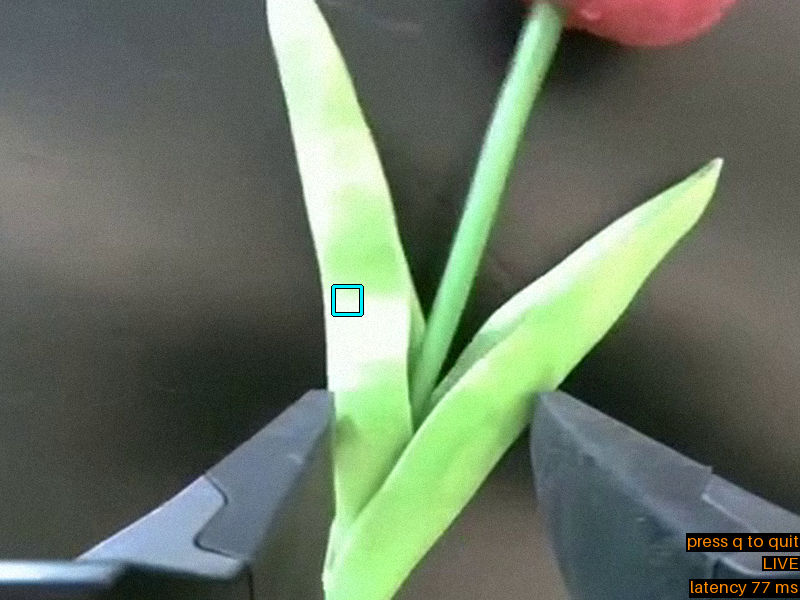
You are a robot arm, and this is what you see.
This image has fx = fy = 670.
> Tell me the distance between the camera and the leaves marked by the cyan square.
Roughly 9.9 cm.
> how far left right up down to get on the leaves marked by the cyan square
Left: 1.6 cm; up: 2.2 cm.
